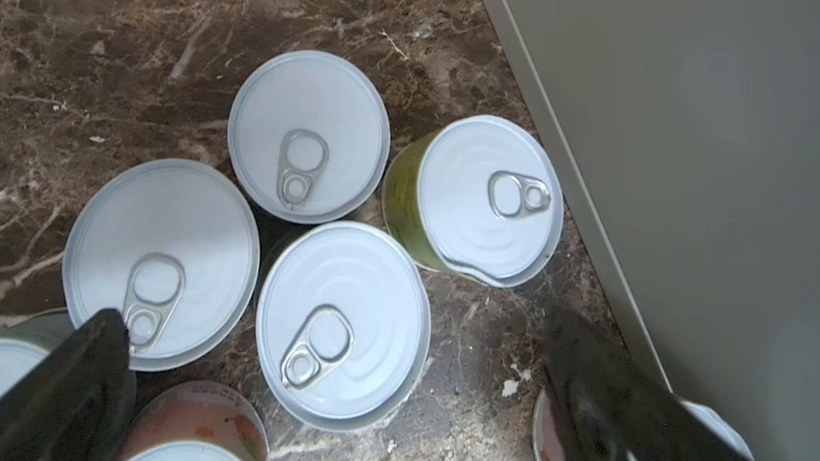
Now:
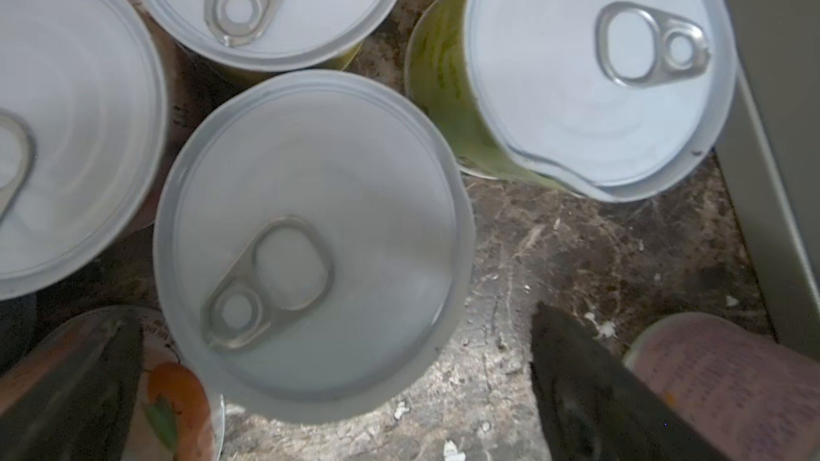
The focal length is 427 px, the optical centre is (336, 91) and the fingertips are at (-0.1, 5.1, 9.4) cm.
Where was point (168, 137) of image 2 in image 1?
[259, 264]
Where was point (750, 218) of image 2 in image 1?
[609, 290]
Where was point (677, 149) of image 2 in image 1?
[537, 253]
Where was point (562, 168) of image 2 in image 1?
[476, 269]
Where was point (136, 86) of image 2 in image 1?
[241, 236]
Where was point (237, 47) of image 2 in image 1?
[295, 210]
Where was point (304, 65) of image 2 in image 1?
[332, 219]
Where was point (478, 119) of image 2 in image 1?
[428, 243]
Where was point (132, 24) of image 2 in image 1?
[237, 200]
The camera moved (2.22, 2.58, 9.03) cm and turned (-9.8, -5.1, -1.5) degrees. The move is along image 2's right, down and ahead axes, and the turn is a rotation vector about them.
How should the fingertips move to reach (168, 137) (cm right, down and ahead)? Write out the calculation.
Same point in image 1: (259, 264)
Lens distortion: small
Without the rotation = (259, 264) rotated by (9.8, 5.1, 1.5) degrees = (297, 181)
Disparity in x = 297 - 168 = 129 px
Pixels from centre = 297 - 336 = -39 px
Depth = (focal length × move right - pixels from centre × move ahead) / disparity = (427 × 2.22 - (-39) × 9.03) / 129 = (947.94 - (-352.17)) / 129 = 1300.11 / 129 = 10.1 cm
Right of the camera = (x - centre x) × depth / focal length = (168 - 336) × 10.1 / 427 = -4.0 cm
Down from the camera = (y - centre y) × depth / focal length = (137 - 91) × 10.1 / 427 = 1.1 cm
Offset = (right, down, depth) - fingertips = (-4.0, 1.1, 10.1) - (-0.1, 5.1, 9.4) = (-3.9, -4.0, 0.7) cm
Between the fingers? no
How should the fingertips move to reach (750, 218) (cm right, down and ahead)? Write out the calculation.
Same point in image 1: (609, 290)
Lens distortion: small
Without the rotation = (609, 290) rotated by (9.8, 5.1, 1.5) degrees = (641, 223)
Disparity in x = 641 - 750 = -109 px
Pixels from centre = 641 - 336 = 305 px
Depth = (focal length × move right - pixels from centre × move ahead) / disparity = (427 × 2.22 - 305 × 9.03) / (-109) = (947.94 - 2754.15) / (-109) = -1806.21 / (-109) = 16.6 cm
Right of the camera ≈ 16.2 cm
Down from the camera ≈ 4.6 cm
Offset = (right, down, depth) - fingertips = (16.2, 4.6, 16.6) - (-0.1, 5.1, 9.4) = (16.3, -0.5, 7.2) cm
Between the fingers? no
